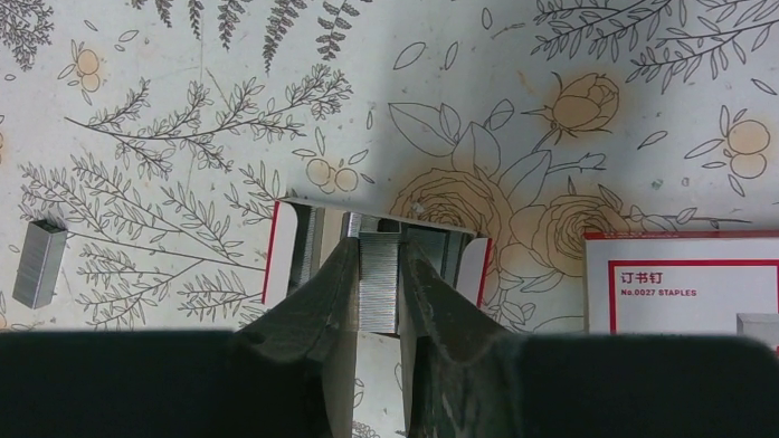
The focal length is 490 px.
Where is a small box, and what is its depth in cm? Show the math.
Position in the image: (44, 247)
Edges: (28, 306), (49, 223)
Size in pixels = sqrt((49 - 28)**2 + (306 - 223)**2) = 86 px
True size ~ 3.7 cm
Depth = focal length * true size / size in pixels = 490 * 3.7 / 86 = 21.1 cm
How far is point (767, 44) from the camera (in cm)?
12.9
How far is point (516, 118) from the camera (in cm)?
14.9
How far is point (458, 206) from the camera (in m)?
0.157
